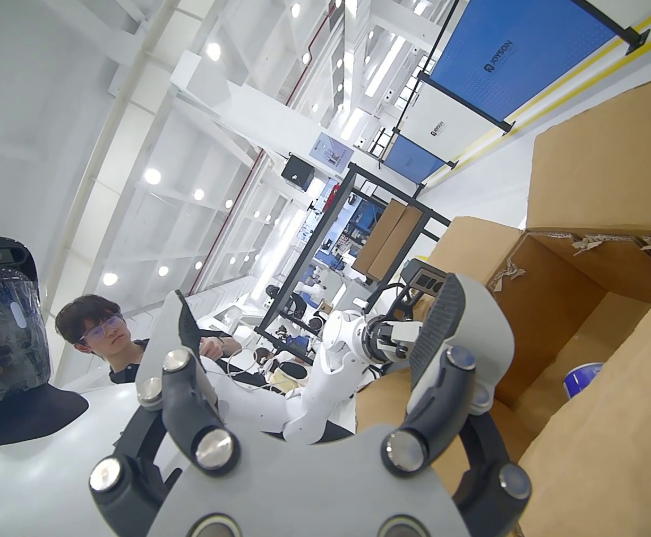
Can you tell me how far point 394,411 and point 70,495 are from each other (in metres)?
0.36

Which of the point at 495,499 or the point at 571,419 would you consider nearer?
the point at 495,499

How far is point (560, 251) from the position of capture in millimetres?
323

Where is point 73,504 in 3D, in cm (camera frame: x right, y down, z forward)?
(-24.4, 22.8, 22.3)

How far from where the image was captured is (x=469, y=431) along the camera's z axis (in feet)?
0.26

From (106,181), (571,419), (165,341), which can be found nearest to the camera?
(165,341)

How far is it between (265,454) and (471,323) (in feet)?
0.23

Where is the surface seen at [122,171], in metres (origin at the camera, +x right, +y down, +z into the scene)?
(-2.887, -1.358, 3.517)

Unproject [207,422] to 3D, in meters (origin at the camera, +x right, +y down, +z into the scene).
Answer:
(-0.030, 0.040, 0.067)

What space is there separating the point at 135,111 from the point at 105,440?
473.4cm

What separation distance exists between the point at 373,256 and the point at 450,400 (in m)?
0.92

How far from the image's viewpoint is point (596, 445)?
15.7 centimetres

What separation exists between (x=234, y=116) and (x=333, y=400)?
4397mm

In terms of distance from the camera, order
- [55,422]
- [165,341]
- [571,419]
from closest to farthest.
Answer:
[165,341], [571,419], [55,422]

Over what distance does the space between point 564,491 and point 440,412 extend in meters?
0.20

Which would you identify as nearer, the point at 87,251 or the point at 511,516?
the point at 511,516

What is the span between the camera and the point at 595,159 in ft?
0.75

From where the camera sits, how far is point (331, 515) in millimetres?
60

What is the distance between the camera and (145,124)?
3.50 metres

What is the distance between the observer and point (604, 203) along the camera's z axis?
22.4 cm

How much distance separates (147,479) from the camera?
68 millimetres

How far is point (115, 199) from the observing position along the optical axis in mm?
3525

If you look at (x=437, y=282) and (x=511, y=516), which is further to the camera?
(x=437, y=282)
